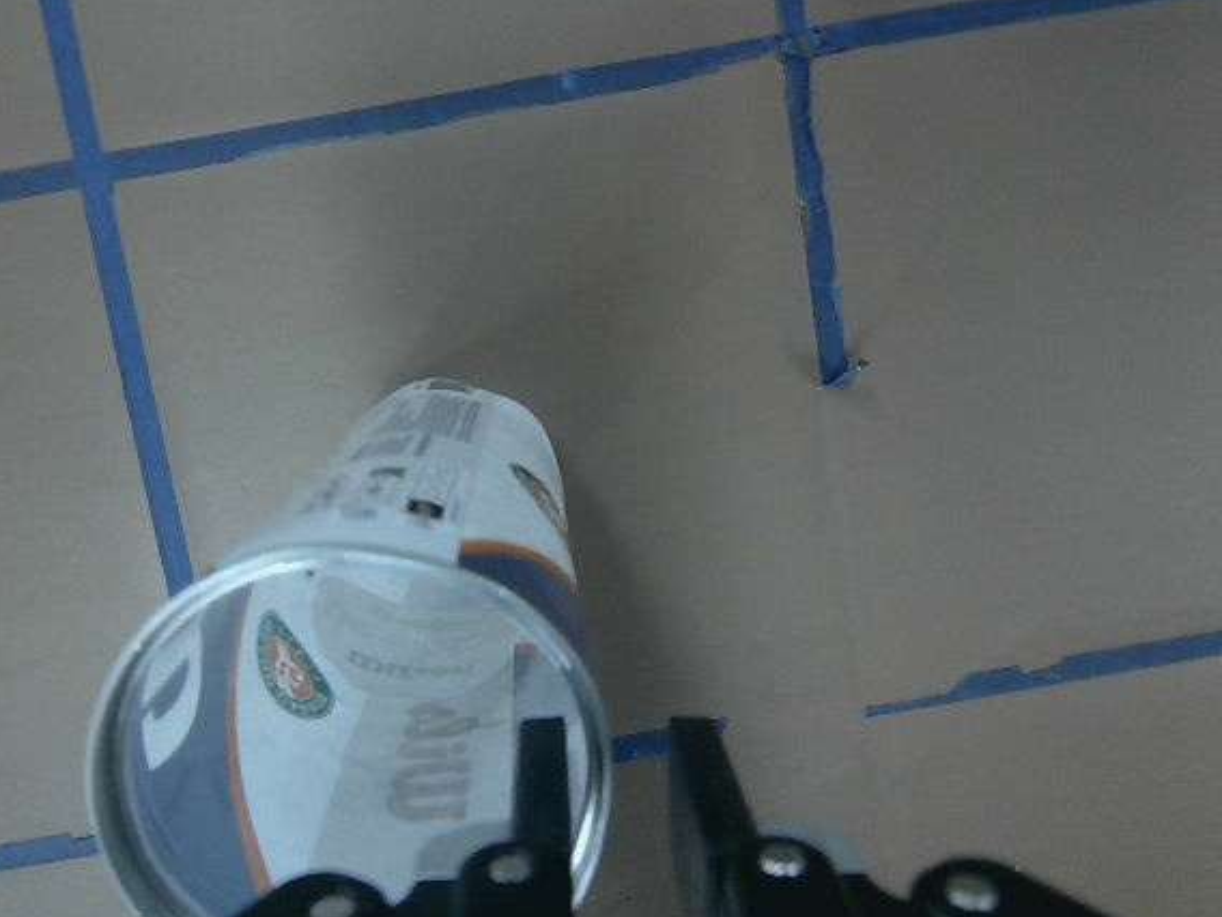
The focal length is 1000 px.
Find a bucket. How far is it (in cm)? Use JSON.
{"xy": [315, 713], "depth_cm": 21.0}
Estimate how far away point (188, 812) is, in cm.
17.3
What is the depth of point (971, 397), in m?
0.36
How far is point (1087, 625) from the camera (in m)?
0.37
